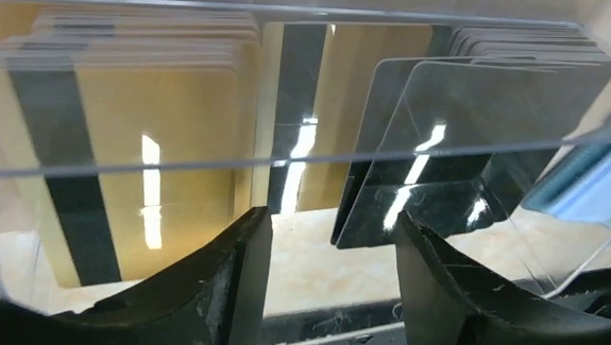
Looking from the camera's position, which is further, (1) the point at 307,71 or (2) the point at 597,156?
(2) the point at 597,156

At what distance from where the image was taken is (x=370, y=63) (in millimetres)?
133

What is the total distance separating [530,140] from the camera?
0.117m

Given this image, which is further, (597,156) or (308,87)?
(597,156)

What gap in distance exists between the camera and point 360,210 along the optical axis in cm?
17.1

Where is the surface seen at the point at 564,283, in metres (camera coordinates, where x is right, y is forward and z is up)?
(0.215, 0.369, -0.093)

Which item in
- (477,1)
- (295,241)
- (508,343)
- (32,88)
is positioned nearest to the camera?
(508,343)

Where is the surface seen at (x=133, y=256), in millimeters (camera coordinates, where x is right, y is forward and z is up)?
(-60, 165, -29)

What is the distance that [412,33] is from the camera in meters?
0.138

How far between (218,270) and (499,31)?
0.120 m

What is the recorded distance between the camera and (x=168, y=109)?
0.365 ft

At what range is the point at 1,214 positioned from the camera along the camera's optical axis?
165 mm

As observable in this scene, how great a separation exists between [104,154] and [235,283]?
0.138 ft

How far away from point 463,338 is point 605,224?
0.260 meters

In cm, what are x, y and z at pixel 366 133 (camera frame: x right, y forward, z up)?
(1.6, 12.0, 1.0)

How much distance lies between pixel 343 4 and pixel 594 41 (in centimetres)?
9.5

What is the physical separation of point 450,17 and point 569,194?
0.483ft

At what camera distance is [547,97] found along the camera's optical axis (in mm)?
130

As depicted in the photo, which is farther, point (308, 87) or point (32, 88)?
point (308, 87)

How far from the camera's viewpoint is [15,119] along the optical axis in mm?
100

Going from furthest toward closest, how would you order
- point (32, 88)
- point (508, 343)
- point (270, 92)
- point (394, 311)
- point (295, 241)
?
point (394, 311), point (295, 241), point (270, 92), point (32, 88), point (508, 343)

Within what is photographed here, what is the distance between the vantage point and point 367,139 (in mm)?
119
